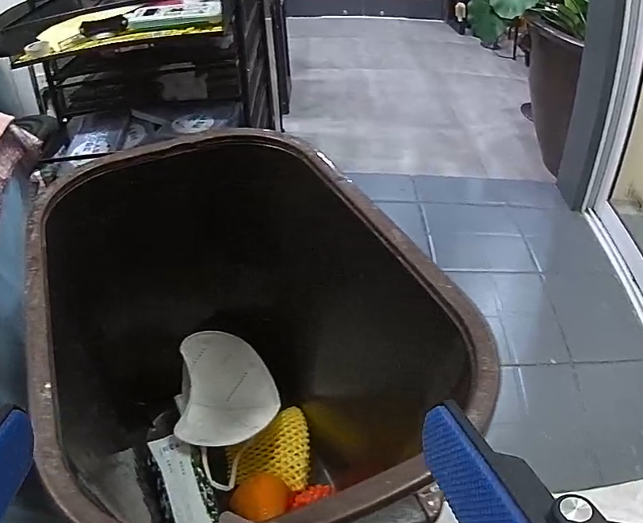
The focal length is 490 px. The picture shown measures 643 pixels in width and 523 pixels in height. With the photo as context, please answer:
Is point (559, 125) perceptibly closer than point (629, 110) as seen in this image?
No

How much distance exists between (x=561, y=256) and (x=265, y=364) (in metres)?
1.080

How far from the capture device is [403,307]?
0.918 feet

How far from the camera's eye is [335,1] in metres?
3.844

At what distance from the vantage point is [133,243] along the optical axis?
378 millimetres

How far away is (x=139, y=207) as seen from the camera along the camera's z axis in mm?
367

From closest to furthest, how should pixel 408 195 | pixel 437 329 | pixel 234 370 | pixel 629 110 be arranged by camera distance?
pixel 437 329
pixel 234 370
pixel 629 110
pixel 408 195

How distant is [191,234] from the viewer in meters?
0.405

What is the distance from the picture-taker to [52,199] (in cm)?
29.9

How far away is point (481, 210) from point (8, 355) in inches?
54.35

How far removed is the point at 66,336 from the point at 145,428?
268 mm

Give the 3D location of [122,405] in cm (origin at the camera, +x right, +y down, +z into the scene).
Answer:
(-18.9, 14.1, 43.0)

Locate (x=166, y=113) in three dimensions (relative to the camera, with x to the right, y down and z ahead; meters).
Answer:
(-0.258, -0.256, 0.777)

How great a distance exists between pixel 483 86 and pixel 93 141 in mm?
2430

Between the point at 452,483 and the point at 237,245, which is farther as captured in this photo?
the point at 237,245

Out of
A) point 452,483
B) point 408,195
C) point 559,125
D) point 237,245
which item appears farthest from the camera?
point 559,125

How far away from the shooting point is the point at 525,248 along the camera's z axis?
1.309 m

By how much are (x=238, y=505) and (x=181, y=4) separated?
62.5 cm

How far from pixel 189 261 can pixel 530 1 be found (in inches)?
66.87

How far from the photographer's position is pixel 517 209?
145.6 cm

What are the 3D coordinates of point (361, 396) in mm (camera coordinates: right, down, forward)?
(32, 101, 362)

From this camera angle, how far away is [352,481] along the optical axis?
0.422 meters
